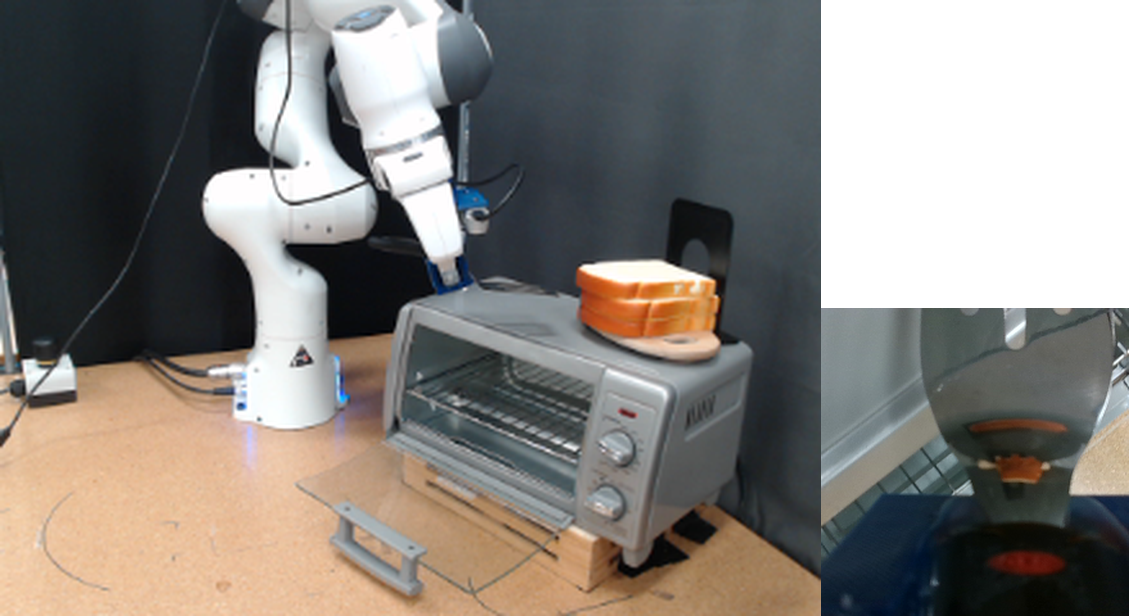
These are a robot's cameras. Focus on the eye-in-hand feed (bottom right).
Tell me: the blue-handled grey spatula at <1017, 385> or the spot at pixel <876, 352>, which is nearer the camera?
blue-handled grey spatula at <1017, 385>

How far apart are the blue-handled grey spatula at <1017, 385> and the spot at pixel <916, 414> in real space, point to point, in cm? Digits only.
6.8

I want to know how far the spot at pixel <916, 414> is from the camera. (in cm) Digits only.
15.2

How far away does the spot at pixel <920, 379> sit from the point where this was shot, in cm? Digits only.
15.0

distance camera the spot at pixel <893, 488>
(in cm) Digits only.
25.5

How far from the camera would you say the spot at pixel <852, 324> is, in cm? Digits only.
15.0

